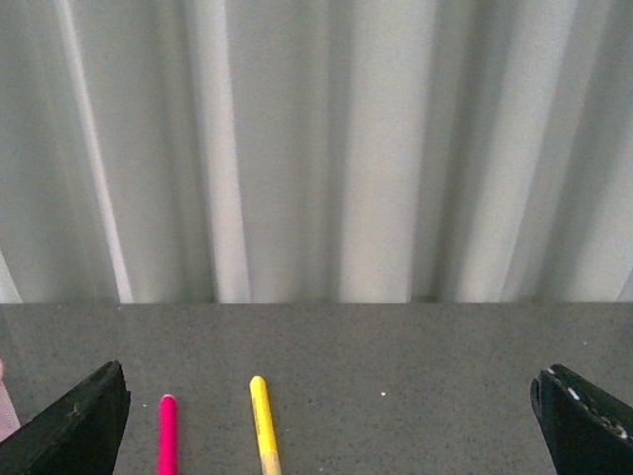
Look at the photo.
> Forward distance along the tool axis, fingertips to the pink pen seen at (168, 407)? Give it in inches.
10.6 inches
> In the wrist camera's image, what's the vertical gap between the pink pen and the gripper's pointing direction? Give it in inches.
11.2 inches down
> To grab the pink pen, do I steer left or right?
left
